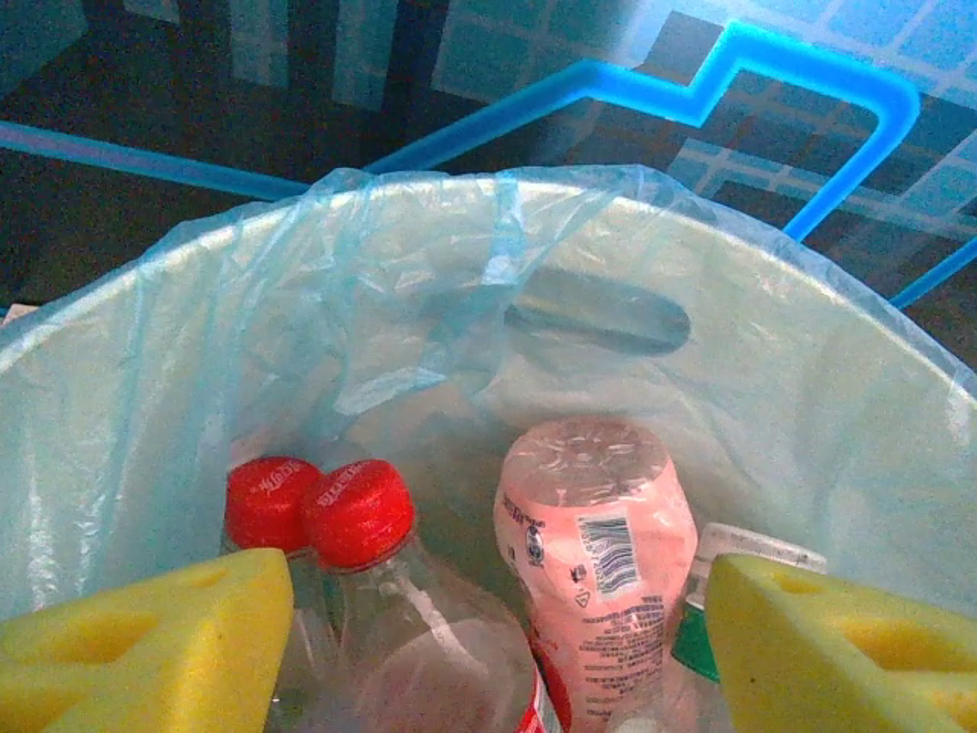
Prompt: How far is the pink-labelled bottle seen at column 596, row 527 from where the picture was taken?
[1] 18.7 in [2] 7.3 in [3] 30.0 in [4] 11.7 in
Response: 2

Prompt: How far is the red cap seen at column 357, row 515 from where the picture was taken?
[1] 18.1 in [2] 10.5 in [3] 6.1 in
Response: 3

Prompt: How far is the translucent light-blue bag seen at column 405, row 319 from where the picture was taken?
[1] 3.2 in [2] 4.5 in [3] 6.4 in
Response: 3

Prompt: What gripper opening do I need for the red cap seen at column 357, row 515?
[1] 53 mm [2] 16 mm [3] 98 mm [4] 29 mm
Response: 4

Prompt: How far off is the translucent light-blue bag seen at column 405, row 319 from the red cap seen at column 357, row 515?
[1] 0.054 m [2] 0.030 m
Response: 1

